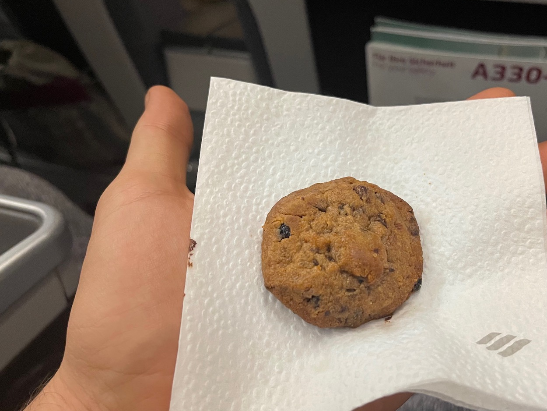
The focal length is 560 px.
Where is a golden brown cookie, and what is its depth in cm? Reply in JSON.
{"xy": [342, 253], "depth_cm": 17.9}
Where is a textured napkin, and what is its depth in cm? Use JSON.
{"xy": [438, 328], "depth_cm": 17.7}
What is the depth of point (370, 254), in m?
0.179
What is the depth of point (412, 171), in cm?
21.2
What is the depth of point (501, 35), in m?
0.218
